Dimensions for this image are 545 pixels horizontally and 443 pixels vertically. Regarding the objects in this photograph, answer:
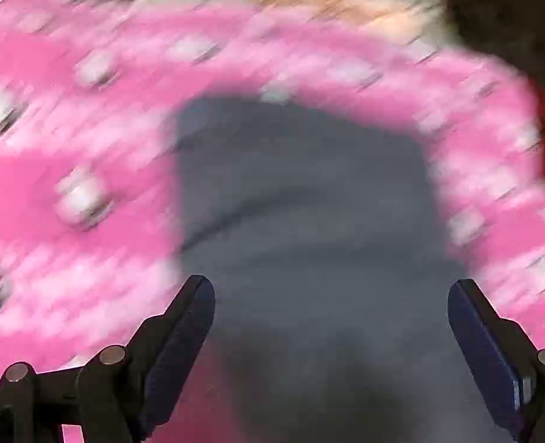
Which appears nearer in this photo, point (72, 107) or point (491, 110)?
point (72, 107)

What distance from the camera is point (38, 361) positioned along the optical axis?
0.20m

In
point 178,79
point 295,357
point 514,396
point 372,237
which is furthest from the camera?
point 178,79

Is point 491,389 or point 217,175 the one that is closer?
point 491,389

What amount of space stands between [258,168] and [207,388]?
0.535 ft

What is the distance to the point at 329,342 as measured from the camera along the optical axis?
0.817 feet

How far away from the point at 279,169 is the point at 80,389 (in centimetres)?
23.2

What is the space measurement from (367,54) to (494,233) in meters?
0.29

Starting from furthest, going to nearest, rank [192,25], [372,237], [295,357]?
1. [192,25]
2. [372,237]
3. [295,357]

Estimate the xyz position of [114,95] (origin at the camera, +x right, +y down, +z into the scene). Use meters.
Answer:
(-0.150, -0.112, 0.302)

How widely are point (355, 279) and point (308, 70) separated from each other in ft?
0.81

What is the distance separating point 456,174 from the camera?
38.3 cm

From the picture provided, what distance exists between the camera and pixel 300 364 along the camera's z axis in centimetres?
23.7

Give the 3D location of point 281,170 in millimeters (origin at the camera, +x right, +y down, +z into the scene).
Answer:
(6, -39, 280)

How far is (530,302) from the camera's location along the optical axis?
0.33m

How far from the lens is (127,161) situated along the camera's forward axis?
0.28 metres

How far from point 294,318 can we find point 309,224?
0.07 metres

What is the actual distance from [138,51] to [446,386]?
0.43 metres

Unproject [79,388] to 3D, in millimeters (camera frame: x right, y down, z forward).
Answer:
(-45, 37, 68)

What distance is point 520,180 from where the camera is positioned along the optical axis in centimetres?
44.3

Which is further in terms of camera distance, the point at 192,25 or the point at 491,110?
the point at 491,110

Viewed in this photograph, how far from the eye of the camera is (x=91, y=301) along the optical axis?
0.23 meters

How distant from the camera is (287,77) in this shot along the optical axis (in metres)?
0.37
